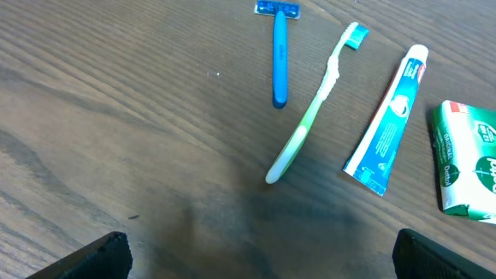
Input: How far to the side of the end effector does the blue razor at (x=282, y=9) lie? (in mm) Reply in plain English.
Output: Relative to the jaws, the side-to-side position of the blue razor at (x=282, y=9) is 26 millimeters to the right.
Input: vertical distance from gripper axis to the blue razor at (x=282, y=9) (tool frame)? (in mm) Reply in plain English.
Output: On the wrist cam picture, the blue razor at (x=282, y=9) is away from where the fingers aim, vertically, by 74 millimeters up.
Input: What's the camera's distance to the blue razor at (x=282, y=9)? (in mm) Reply in plain English.
Output: Relative to the camera, the blue razor at (x=282, y=9) sits at a depth of 256 millimeters.
